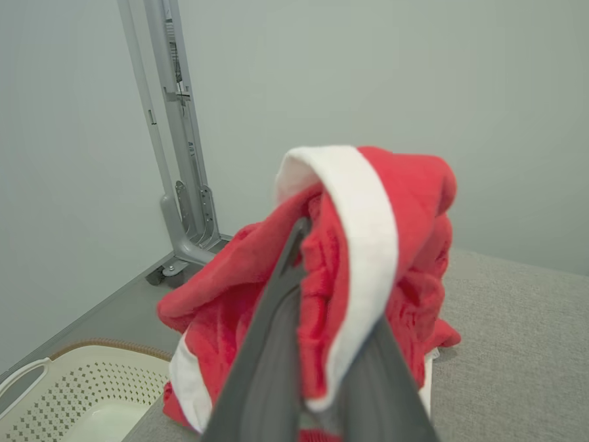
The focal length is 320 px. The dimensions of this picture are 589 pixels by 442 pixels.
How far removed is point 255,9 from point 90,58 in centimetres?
33.5

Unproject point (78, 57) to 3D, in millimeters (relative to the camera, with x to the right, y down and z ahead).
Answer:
(-395, -300, 580)

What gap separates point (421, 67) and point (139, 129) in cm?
60.6

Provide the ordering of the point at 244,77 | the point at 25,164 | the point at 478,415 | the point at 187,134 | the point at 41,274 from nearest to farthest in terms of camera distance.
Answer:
the point at 478,415, the point at 25,164, the point at 41,274, the point at 244,77, the point at 187,134

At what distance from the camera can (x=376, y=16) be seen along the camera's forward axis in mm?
557

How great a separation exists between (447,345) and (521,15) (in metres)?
0.532

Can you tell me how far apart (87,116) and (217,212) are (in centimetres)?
42.5

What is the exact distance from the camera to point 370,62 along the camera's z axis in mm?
598

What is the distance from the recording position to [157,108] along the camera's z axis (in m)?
0.750

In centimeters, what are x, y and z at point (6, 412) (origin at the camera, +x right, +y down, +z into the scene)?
(-44.3, 29.5, 49.3)

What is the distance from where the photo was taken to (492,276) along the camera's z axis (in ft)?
1.156

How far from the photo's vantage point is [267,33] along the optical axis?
65.5 cm

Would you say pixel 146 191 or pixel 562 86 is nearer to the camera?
pixel 562 86

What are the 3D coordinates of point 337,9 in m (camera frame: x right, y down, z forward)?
(0.081, -0.398, 0.579)

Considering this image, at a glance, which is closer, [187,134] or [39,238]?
[39,238]

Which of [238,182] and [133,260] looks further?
[238,182]

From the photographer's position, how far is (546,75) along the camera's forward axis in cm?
48.8

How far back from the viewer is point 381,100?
620mm

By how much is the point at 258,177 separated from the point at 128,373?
0.508m

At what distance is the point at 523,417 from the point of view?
8.43 inches

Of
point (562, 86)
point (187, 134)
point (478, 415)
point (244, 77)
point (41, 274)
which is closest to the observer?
point (478, 415)

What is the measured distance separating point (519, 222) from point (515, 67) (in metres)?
0.293

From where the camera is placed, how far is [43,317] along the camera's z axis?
0.634m
